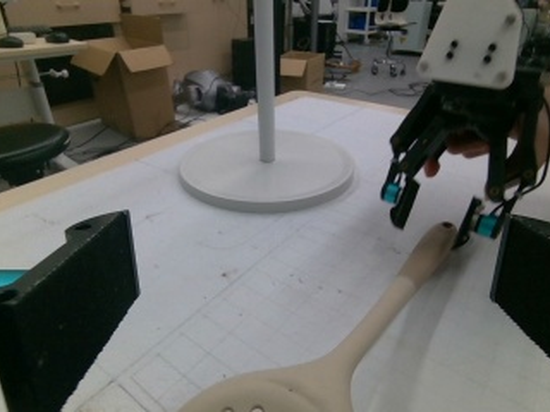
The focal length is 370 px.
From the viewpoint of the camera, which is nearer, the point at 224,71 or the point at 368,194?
the point at 368,194

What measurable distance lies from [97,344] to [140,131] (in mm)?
2326

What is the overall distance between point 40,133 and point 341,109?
3.156 ft

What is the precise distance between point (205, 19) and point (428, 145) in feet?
10.04

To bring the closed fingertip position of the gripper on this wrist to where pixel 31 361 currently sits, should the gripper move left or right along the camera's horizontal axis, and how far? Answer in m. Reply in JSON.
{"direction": "left", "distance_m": 0.047}

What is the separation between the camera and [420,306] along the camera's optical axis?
26.5cm

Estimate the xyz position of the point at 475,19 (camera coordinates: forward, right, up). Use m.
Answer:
(0.226, 0.122, 0.114)

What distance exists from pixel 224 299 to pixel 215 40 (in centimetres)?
316.3

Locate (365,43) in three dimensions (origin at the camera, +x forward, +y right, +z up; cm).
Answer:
(468.7, 114.0, 205.0)

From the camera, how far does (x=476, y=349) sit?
234 millimetres

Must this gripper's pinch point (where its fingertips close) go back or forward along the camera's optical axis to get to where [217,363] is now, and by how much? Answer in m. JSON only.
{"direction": "forward", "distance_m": 0.112}

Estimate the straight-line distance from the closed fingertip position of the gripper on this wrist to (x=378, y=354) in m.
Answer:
0.15

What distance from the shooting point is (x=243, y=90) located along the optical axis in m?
2.74

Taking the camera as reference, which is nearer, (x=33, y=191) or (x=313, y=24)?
(x=33, y=191)

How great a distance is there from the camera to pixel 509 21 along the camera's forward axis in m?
0.22

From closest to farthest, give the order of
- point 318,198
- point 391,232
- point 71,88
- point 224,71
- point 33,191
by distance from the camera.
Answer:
point 391,232 < point 318,198 < point 33,191 < point 71,88 < point 224,71

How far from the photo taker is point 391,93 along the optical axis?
3181 mm

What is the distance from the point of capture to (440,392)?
209 mm

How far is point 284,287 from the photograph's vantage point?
0.925 feet

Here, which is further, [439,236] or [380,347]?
[439,236]

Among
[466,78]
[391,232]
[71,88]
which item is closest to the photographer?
[466,78]

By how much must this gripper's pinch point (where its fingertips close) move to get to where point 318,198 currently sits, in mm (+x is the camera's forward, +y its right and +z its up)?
(270, 35, 15)

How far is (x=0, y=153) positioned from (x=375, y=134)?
1.02 meters

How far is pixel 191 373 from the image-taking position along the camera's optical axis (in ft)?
0.72

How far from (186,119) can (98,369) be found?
2.39 metres

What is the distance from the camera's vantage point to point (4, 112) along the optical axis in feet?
5.69

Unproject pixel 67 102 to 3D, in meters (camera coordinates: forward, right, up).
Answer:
(2.384, -1.326, 0.667)
